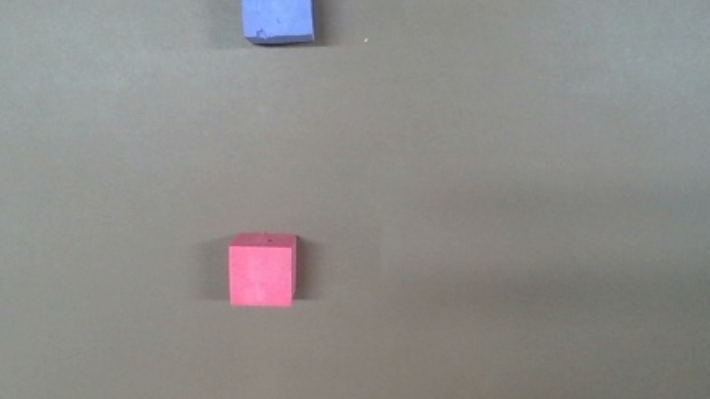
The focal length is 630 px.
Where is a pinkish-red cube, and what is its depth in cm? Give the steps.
Pixel: (263, 259)
Edge pixels: (263, 234), (263, 304)
Apparent size = 304 - 234 = 70 px
Physical size ≈ 7.0 cm
Depth = focal length · physical size / apparent size = 630 · 7.0 / 70 = 63.0 cm
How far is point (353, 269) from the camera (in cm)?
65.4
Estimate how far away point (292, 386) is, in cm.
68.0
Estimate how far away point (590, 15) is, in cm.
60.5
